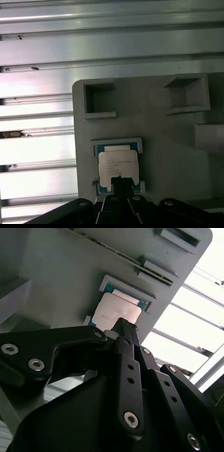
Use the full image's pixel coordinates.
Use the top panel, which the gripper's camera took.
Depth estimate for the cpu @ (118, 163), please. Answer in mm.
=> 199 mm.
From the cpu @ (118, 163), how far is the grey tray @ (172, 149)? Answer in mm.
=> 67 mm.
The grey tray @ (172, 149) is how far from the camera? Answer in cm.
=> 21.6 cm.
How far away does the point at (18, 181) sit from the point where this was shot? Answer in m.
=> 0.215 m.
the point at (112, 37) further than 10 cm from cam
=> Yes.
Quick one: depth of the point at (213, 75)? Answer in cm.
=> 22.4 cm.
